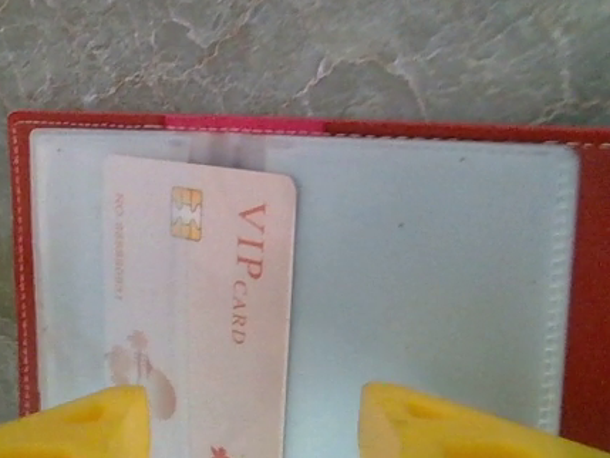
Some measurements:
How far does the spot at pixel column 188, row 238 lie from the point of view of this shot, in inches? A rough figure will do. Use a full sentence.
In camera coordinates, the spot at pixel column 188, row 238 has a depth of 5 inches.
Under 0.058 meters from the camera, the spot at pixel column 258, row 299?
No
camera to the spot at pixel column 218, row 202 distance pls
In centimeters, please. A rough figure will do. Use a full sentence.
The spot at pixel column 218, row 202 appears at a camera distance of 12 centimeters.
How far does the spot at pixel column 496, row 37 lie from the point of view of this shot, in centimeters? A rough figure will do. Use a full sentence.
From the viewpoint of this photo, the spot at pixel column 496, row 37 is 10 centimeters away.
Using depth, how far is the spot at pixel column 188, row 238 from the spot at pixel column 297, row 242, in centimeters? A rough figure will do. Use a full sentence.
The distance separating the spot at pixel column 188, row 238 and the spot at pixel column 297, row 242 is roughly 3 centimeters.
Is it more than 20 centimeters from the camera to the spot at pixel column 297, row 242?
No
